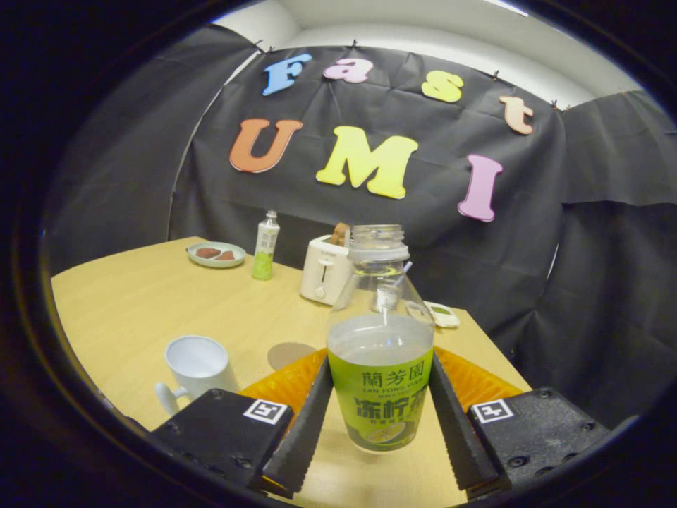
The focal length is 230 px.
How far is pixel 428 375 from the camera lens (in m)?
0.104

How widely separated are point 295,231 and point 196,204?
516 millimetres

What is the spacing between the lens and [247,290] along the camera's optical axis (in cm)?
51.2

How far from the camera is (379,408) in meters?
0.093

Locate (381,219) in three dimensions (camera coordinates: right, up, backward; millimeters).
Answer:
(140, 131, -741)

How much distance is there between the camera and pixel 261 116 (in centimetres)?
75.7

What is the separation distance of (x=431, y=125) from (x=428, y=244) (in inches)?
20.91

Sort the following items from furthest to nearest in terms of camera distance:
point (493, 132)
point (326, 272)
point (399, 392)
point (493, 132)
point (326, 272)
point (399, 392)

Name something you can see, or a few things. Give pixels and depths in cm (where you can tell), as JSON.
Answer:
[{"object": "cup", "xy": [197, 366]}, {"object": "bottle", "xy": [379, 339], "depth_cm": 9.7}, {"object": "toaster", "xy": [324, 271], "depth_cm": 50.3}, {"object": "counter", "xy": [137, 310]}]

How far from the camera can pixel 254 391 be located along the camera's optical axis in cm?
8.4

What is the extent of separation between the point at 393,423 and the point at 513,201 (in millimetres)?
907

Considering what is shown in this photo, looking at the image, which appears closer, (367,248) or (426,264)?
(367,248)

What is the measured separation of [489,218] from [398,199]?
34.4cm

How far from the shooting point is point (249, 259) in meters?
0.720

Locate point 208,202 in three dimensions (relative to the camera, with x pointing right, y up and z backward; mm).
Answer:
(-563, 243, -822)

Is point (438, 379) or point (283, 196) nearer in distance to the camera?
point (438, 379)

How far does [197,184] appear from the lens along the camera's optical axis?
82.1cm

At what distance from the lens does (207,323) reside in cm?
33.5
